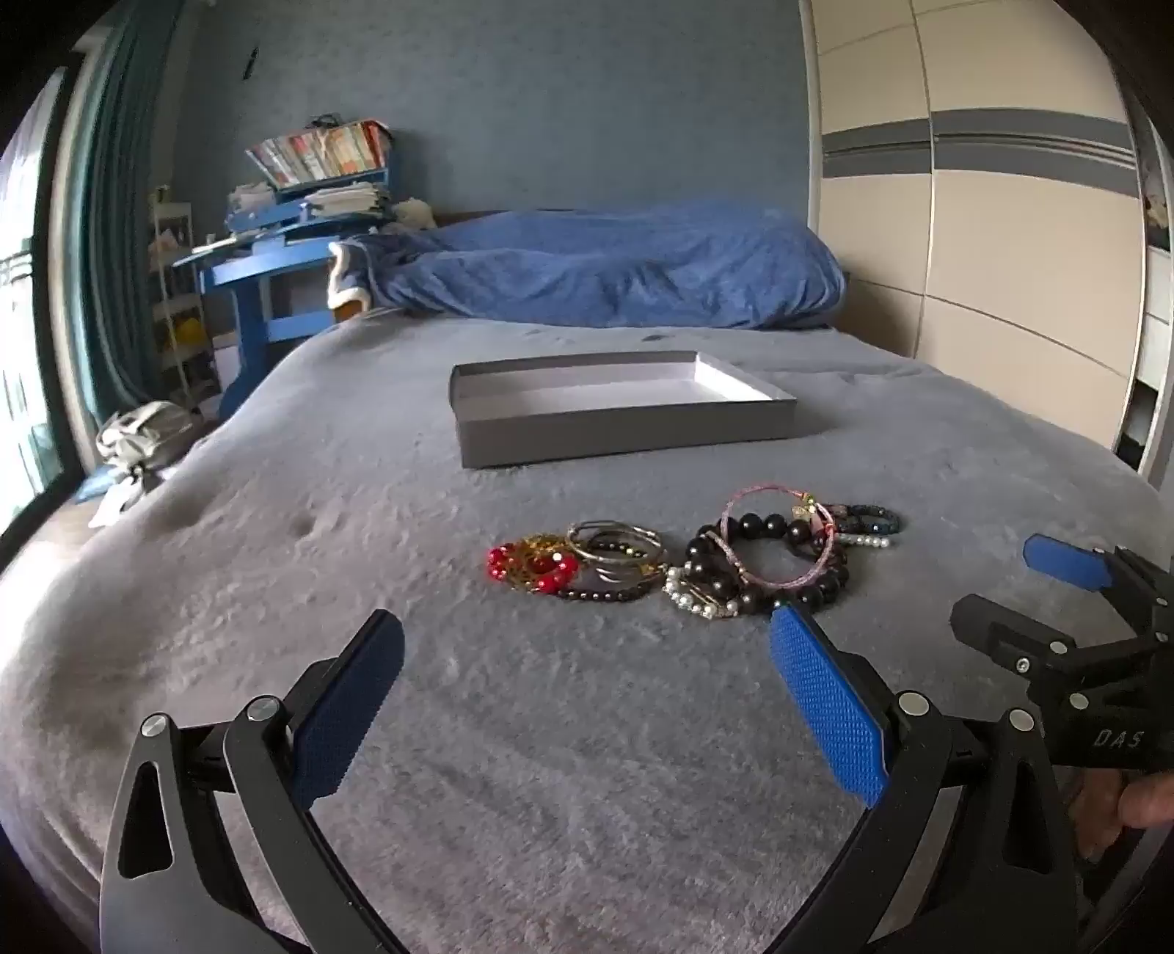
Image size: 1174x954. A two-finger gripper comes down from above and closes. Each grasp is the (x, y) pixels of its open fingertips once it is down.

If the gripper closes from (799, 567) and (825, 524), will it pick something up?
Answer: No

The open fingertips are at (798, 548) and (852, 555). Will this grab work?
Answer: Yes

